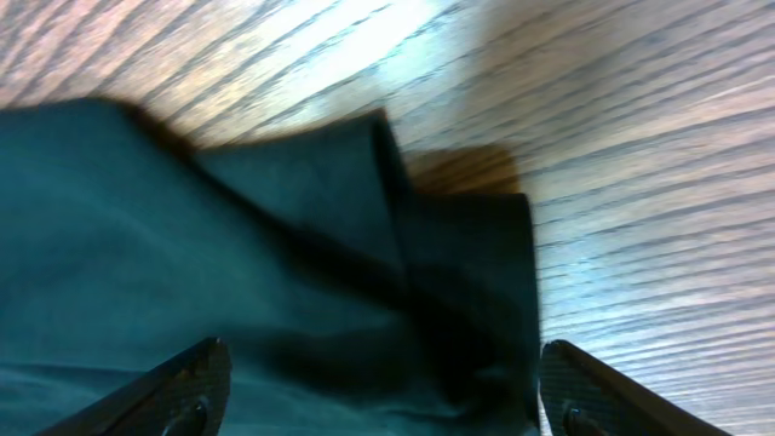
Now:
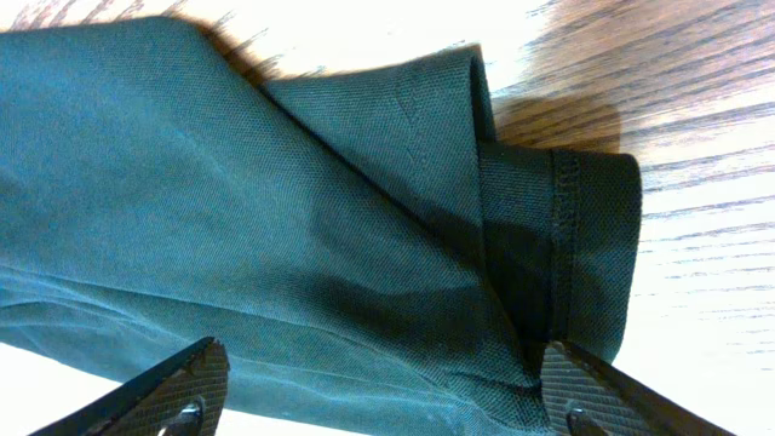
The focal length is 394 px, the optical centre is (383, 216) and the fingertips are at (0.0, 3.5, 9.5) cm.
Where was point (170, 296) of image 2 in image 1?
[113, 366]
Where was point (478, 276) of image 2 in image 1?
[406, 315]
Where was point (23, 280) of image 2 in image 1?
out of view
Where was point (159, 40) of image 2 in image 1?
[84, 124]
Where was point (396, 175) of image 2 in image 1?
[321, 231]
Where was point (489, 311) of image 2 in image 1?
[416, 347]
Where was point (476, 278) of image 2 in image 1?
[404, 317]
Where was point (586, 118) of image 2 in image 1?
[487, 163]
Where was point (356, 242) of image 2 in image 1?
[292, 296]
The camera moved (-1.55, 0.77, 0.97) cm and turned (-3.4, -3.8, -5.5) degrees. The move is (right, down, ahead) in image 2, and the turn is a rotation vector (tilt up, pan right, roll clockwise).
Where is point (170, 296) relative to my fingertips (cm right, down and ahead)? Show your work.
Same point in image 1: (113, 366)
Lens distortion: small, but there's too little parallax to triangulate reliably
Depth by eye ≈ 17.4 cm
Right of the camera = (x − centre x) × depth / focal length = (170 − 383) × 17.4 / 394 = -9.4 cm
Down from the camera = (y − centre y) × depth / focal length = (296 − 216) × 17.4 / 394 = 3.5 cm
Offset = (right, down, depth) − fingertips = (-9.4, 3.5, 17.4) − (0.0, 3.5, 9.5) = (-9.4, 0.0, 7.9) cm
Would closing now pinch that exact spot? no
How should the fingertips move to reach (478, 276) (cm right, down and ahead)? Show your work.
Same point in image 1: (406, 315)
Lens distortion: small
Corrected for the turn = (406, 315) rotated by (3.4, 3.8, 5.5) degrees = (423, 294)
Parallax in x = 423 − 478 = -55 px
Pixels from centre = 423 − 383 = 40 px
Depth = (focal length × move right − pixels from centre × move ahead) / parallax = (394 × (-1.55) − 40 × 0.97) / (-55) = (-610.7 − 38.8) / (-55) = -649.5 / (-55) = 11.8 cm
Right of the camera = (x − centre x) × depth / focal length = (478 − 383) × 11.8 / 394 = 2.8 cm
Down from the camera = (y − centre y) × depth / focal length = (276 − 216) × 11.8 / 394 = 1.8 cm
Offset = (right, down, depth) − fingertips = (2.8, 1.8, 11.8) − (0.0, 3.5, 9.5) = (2.8, -1.7, 2.3) cm
Would closing now pinch that exact spot? no
